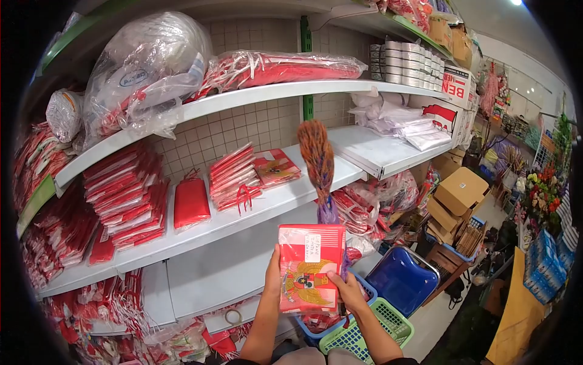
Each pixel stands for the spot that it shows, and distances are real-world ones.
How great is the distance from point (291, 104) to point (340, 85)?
449mm

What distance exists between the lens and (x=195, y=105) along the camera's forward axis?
0.914ft

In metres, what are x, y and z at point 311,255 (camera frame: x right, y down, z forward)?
(0.026, 0.147, 0.368)

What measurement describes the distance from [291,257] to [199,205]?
0.317m

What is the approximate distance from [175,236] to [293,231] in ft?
1.029

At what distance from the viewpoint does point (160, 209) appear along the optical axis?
1.372 ft

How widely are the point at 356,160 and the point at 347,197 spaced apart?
399 millimetres

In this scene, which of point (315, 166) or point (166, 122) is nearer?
point (166, 122)

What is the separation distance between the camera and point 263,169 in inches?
24.66

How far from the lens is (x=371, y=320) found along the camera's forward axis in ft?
1.047

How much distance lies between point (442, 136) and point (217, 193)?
1191 millimetres

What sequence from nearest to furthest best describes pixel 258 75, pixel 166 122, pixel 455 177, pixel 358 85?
pixel 166 122, pixel 258 75, pixel 358 85, pixel 455 177

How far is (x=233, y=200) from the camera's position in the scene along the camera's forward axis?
0.469 m

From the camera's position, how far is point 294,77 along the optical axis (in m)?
0.405

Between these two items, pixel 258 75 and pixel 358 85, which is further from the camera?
pixel 358 85

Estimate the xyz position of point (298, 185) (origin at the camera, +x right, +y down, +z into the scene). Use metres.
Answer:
(-0.002, 0.004, 0.572)

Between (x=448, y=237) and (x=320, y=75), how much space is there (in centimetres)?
108.0

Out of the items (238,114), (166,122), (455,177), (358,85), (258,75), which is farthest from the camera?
(455,177)

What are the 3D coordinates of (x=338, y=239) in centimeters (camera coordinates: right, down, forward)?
(7.9, 11.3, 36.0)

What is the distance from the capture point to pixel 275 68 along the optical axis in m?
0.354

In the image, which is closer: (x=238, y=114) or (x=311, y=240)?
(x=311, y=240)

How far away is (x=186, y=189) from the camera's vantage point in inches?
21.62

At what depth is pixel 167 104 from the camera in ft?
0.718
